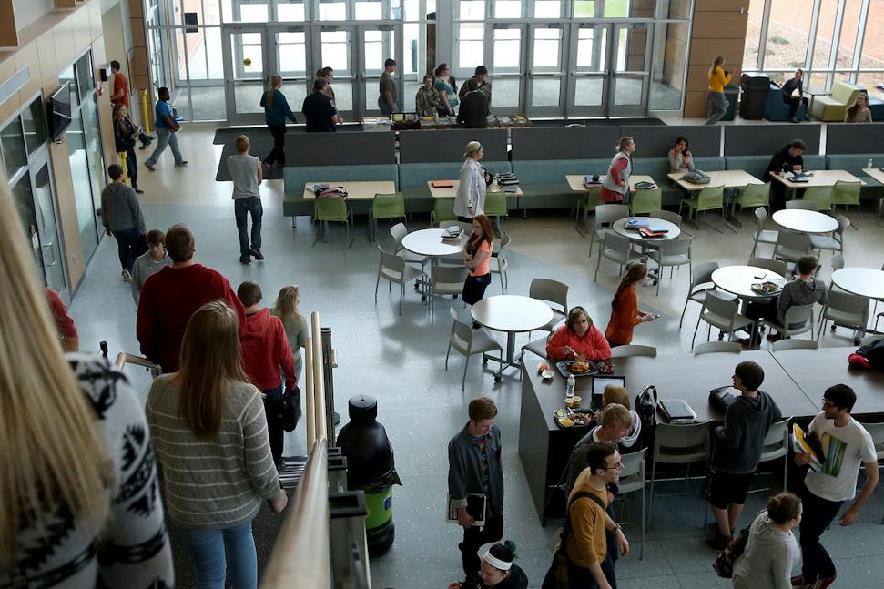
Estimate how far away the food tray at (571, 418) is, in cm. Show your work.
Endpoints: (553, 417), (593, 417)
Real size ≈ 32.5 cm
Size in the image = 593 − 553 = 40 px
Focal length ≈ 890 px
Depth = focal length × real size / size in the image = 890 × 32.5 / 40 = 723.1 cm
